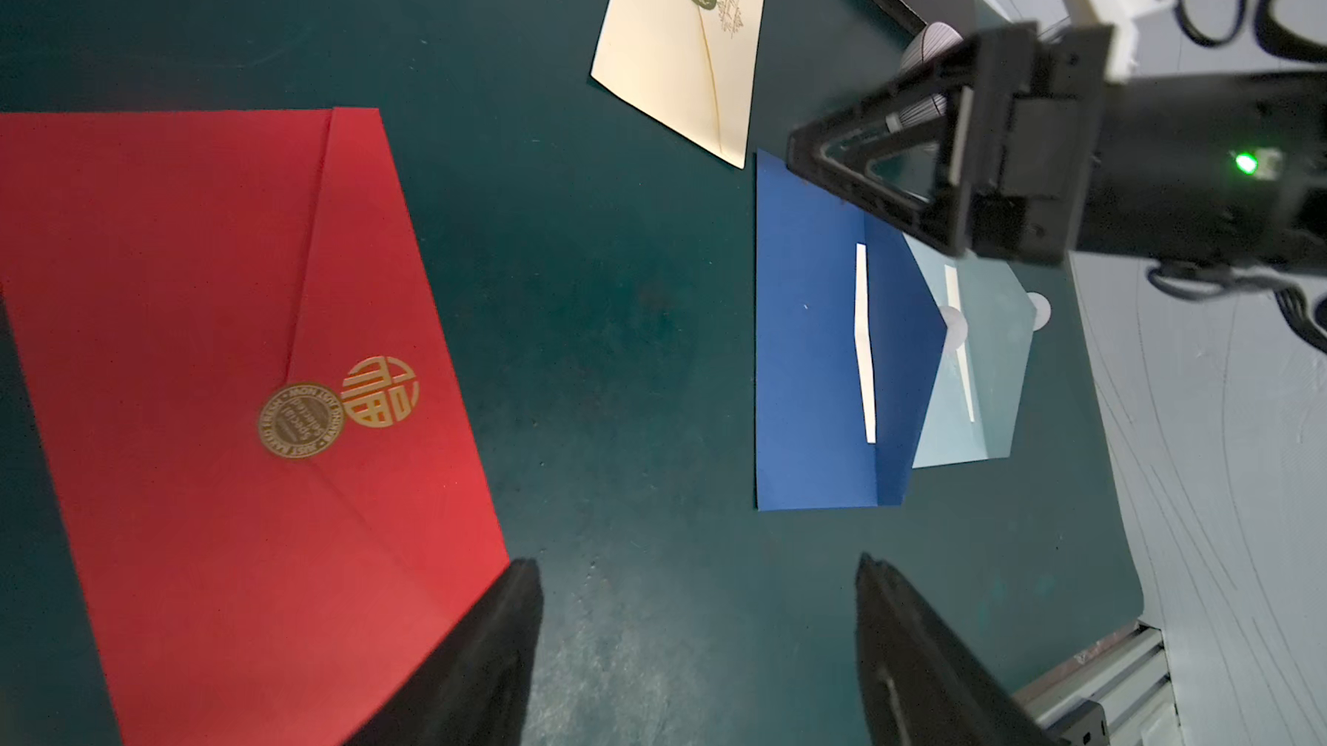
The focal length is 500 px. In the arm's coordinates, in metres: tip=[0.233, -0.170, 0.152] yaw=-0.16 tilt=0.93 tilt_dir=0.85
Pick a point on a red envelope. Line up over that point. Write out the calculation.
Red envelope: at (231, 342)
Where the gripper would land: (505, 520)
Gap right in the image ≈ -0.099 m
Gap up in the image ≈ 0.060 m
Image right, in the arm's axes = (cos(yaw), sin(yaw)) = (cos(-0.16), sin(-0.16)) = (0.987, -0.159)
Image up, in the arm's axes = (-sin(yaw), cos(yaw)) = (0.159, 0.987)
Move = gap right × image right + gap up × image up = -0.099 × (0.987, -0.159) + 0.060 × (0.159, 0.987) = (-0.088, 0.075) m
Target = tip + move = (0.233, -0.170) + (-0.088, 0.075) = (0.145, -0.095) m
Distance to move = √((-0.088)² + 0.075²) = 0.116 m
Lined up to begin with (within 0.02 m)? 0.116 ≥ 0.02, so no
